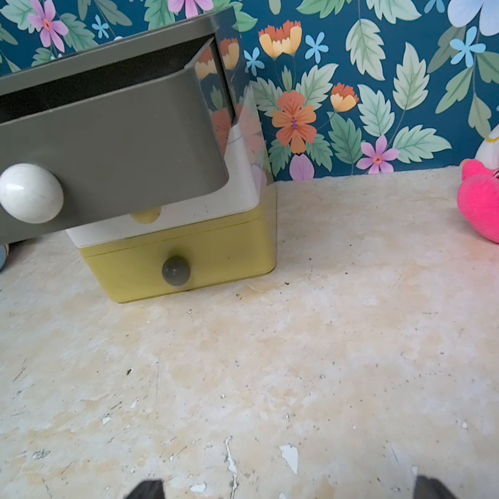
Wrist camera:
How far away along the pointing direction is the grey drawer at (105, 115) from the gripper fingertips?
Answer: 0.133 m
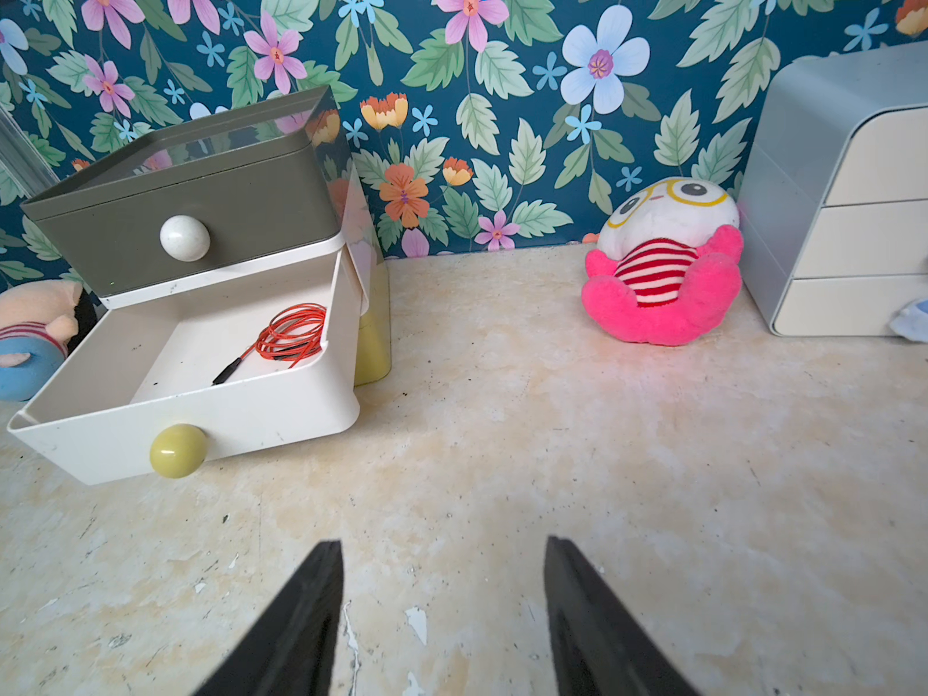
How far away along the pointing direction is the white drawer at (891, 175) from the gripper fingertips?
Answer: 0.203 m
